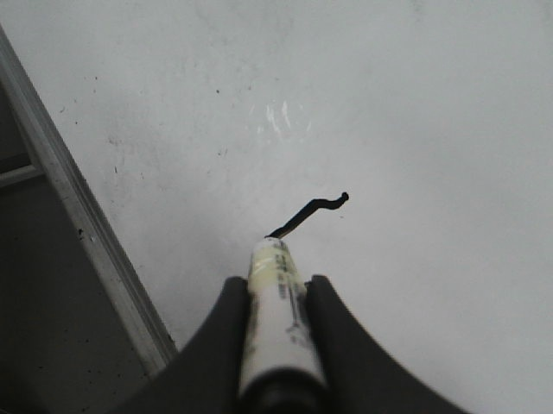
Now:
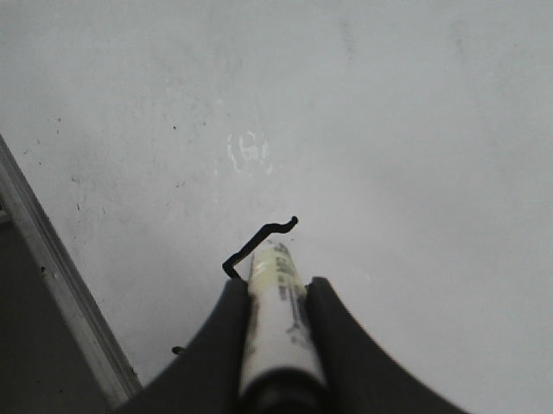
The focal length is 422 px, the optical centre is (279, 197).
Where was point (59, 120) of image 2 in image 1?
[96, 78]
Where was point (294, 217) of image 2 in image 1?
[344, 193]
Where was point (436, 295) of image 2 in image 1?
[499, 284]
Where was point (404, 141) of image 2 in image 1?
[474, 115]
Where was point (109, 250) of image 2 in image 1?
[147, 216]
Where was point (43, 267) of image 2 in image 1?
[81, 230]
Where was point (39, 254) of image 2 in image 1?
[76, 216]
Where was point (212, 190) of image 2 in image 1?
[256, 159]
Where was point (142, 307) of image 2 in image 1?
[180, 275]
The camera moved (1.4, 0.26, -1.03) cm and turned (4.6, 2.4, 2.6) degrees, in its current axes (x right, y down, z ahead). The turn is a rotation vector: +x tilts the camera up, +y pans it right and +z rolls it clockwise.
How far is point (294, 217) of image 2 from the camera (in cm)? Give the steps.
In image 1: (344, 193)
Lens distortion: small
With the camera's turn undone = (344, 193) rotated by (-4.6, -2.4, -2.6) degrees = (327, 224)
Shift in x = 327 - 294 = 33 px
Pixels from centre = 327 - 279 = 48 px
Depth = (focal length × move right - pixels from centre × move ahead) / shift = (422 × 1.4 - 48 × (-1.03)) / 33 = (590.8 - (-49.44)) / 33 = 640.24 / 33 = 19.4 cm
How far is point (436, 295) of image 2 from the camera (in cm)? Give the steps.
In image 1: (499, 284)
Lens distortion: small
With the camera's turn undone = (499, 284) rotated by (-4.6, -2.4, -2.6) degrees = (485, 308)
Shift in x = 485 - 436 = 49 px
Pixels from centre = 485 - 279 = 206 px
Depth = (focal length × move right - pixels from centre × move ahead) / shift = (422 × 1.4 - 206 × (-1.03)) / 49 = (590.8 - (-212.18)) / 49 = 802.98 / 49 = 16.4 cm
